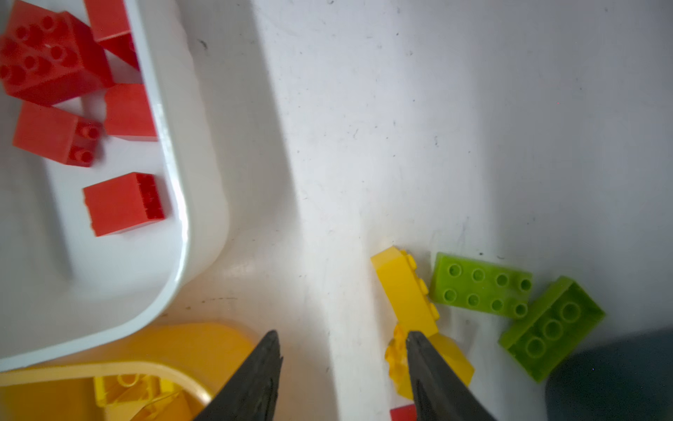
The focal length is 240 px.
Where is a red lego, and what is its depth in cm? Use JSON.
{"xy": [122, 202], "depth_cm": 15.6}
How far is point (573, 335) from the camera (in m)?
0.16
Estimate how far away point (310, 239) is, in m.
0.17
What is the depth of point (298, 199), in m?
0.17
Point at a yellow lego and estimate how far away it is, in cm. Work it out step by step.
Pixel: (393, 264)
Opposite edges: (390, 301), (425, 285)
Size in pixels = sqrt((425 - 390)^2 + (301 - 285)^2) = 38 px
True size ≈ 2.3 cm
Depth = focal length * true size / size in pixels = 240 * 2.3 / 38 = 14.5 cm
